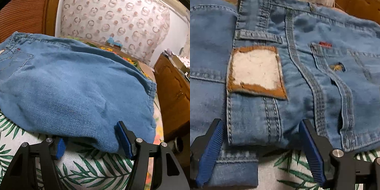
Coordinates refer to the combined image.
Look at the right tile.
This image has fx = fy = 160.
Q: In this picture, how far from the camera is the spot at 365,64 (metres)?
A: I'd estimate 0.208 metres.
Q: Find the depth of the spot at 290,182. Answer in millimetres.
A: Roughly 123 millimetres from the viewpoint.
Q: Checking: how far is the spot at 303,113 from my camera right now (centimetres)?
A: Depth: 13.4 centimetres.
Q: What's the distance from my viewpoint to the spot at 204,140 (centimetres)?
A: Approximately 8.1 centimetres.
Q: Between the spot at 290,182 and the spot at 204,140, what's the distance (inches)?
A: approx 3.3 inches
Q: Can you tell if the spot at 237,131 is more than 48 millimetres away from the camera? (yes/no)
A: Yes
